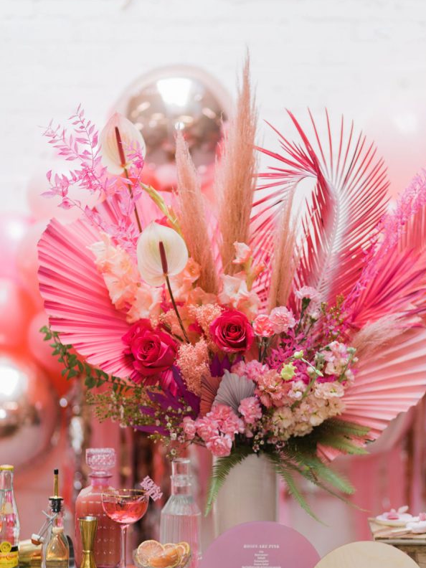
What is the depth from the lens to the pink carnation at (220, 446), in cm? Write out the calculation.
Edges: (205, 444), (232, 444)
Real size across the line of sight ≈ 5.3 cm
Size in the image = 232 - 205 = 27 px
Focal length ≈ 1860 px
Distance = focal length × real size / size in the image = 1860 × 5.3 / 27 = 365.1 cm
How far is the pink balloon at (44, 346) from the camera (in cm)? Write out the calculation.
Edges: (40, 312), (59, 375)
Real size across the line of sight ≈ 14.8 cm
Size in the image = √((59 - 40)² + (375 - 312)²) = 66 px
Distance = focal length × real size / size in the image = 1860 × 14.8 / 66 = 417.1 cm
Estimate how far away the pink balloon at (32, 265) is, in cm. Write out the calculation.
Edges: (41, 221), (37, 309)
Real size across the line of sight ≈ 19.8 cm
Size in the image = √((41 - 37)² + (309 - 221)²) = 88 px
Distance = focal length × real size / size in the image = 1860 × 19.8 / 88 = 418.5 cm
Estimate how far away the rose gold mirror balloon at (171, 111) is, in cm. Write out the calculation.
Edges: (169, 66), (169, 190)
Real size across the line of sight ≈ 27.7 cm
Size in the image = 190 - 66 = 124 px
Distance = focal length × real size / size in the image = 1860 × 27.7 / 124 = 415.5 cm
